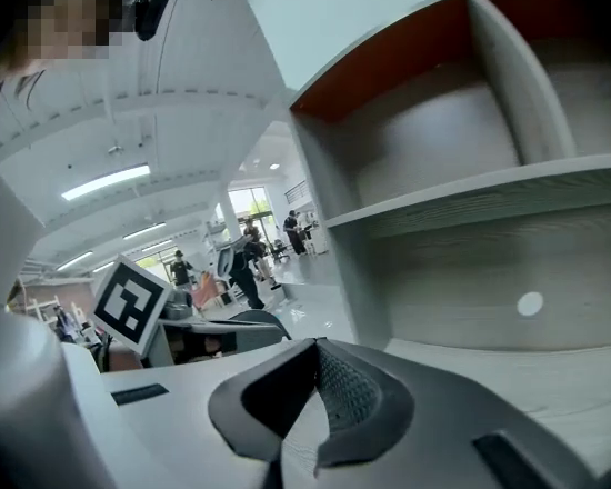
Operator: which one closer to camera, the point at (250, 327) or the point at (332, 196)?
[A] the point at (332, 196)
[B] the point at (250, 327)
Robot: [B]
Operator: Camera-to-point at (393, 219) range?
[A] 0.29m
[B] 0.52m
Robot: [A]
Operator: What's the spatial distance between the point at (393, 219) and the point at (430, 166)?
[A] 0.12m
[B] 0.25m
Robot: [A]
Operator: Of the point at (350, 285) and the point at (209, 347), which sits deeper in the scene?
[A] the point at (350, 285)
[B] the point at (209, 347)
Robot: [A]
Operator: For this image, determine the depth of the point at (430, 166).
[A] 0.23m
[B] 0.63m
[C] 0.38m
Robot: [A]
